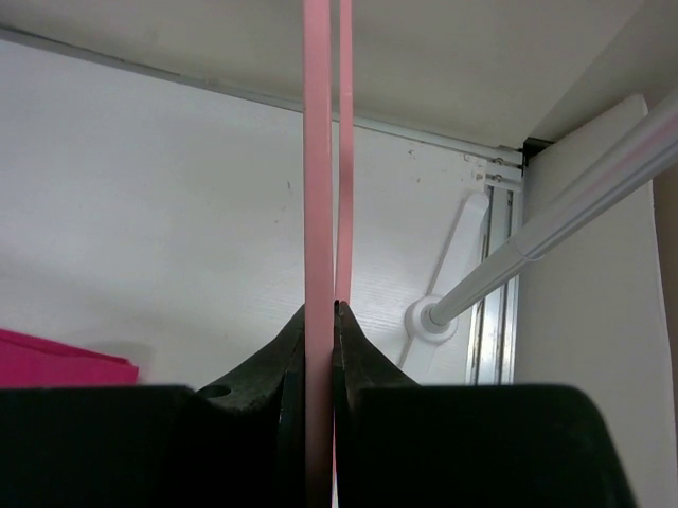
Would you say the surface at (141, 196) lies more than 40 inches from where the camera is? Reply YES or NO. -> NO
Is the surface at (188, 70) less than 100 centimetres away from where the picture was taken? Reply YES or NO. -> YES
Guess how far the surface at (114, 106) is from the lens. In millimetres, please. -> 565 millimetres
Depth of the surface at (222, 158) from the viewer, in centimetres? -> 55.6 centimetres
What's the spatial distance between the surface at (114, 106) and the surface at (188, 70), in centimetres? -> 11.1 centimetres
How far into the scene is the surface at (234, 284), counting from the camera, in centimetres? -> 50.0 centimetres
